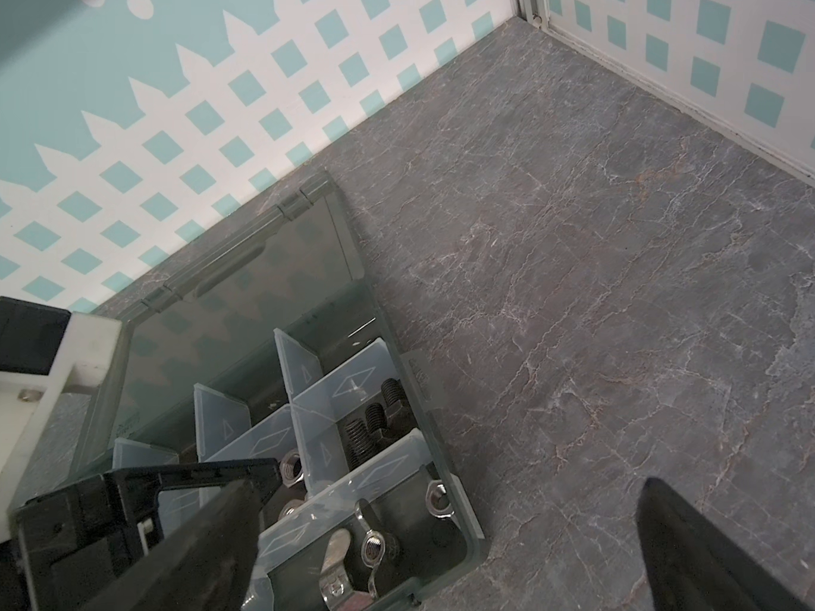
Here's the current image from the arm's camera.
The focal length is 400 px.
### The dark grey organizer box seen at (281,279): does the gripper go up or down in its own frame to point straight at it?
Go down.

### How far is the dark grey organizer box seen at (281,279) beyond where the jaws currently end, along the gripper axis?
315 millimeters ahead.

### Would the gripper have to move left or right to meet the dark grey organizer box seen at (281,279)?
I'd say left.

